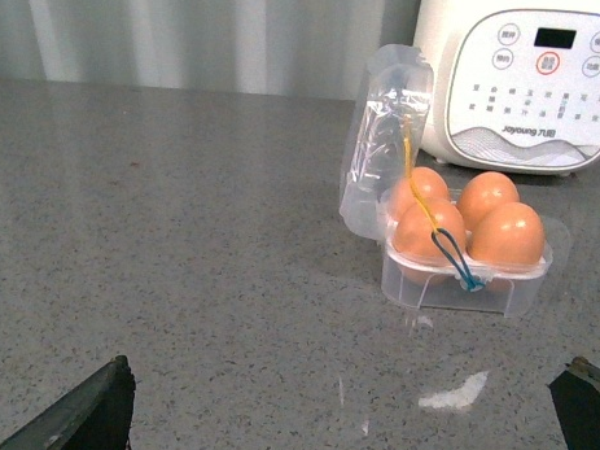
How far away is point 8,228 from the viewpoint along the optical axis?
39.2 centimetres

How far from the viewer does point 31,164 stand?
0.509 metres

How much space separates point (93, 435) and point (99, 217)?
0.361 metres

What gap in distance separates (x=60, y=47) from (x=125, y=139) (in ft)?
0.921

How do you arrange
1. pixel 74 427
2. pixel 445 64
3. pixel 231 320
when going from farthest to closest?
pixel 445 64, pixel 231 320, pixel 74 427

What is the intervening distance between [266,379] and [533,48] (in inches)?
14.50

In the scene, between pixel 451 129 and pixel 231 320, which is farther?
pixel 451 129

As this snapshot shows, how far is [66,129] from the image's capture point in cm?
60.7

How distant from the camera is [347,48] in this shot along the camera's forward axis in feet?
2.437

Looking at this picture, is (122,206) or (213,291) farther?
(122,206)

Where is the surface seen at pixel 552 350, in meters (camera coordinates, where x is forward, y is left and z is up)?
(0.293, -0.146, -0.073)

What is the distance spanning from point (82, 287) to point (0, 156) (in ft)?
0.904

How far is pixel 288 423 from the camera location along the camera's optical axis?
0.779 ft

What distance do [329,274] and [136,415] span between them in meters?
0.161

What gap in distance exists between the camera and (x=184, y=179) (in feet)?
1.606

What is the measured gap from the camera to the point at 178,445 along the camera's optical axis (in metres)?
0.224

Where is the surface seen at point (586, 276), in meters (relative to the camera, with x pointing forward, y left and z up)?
(0.369, -0.206, -0.037)

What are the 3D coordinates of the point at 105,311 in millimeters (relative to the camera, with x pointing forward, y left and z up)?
(306, 117, -52)

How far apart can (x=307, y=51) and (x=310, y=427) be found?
24.23 inches

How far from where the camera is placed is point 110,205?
435 mm

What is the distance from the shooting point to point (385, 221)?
0.331m

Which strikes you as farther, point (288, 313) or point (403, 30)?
point (403, 30)

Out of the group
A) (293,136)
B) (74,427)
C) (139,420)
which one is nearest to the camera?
(74,427)
